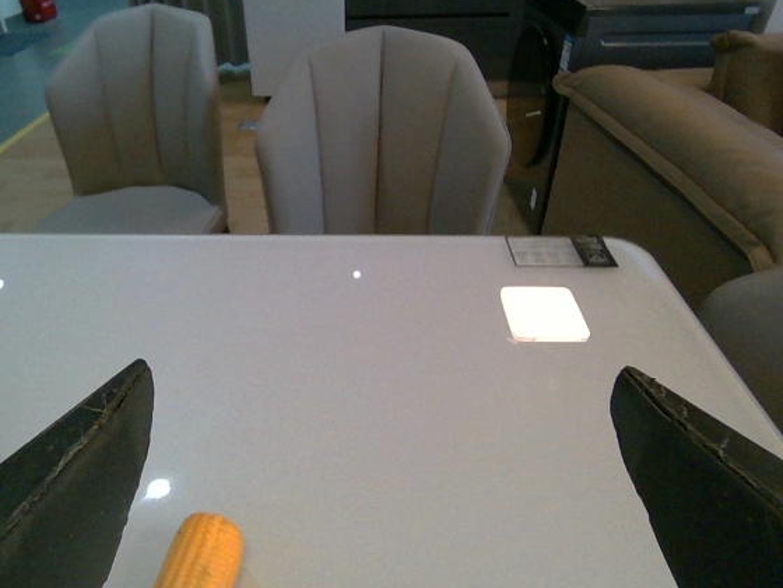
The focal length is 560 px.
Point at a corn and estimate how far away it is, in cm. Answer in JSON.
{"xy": [203, 559], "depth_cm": 36.6}
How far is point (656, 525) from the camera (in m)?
0.09
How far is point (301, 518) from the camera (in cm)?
44.6
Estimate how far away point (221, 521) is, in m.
0.39
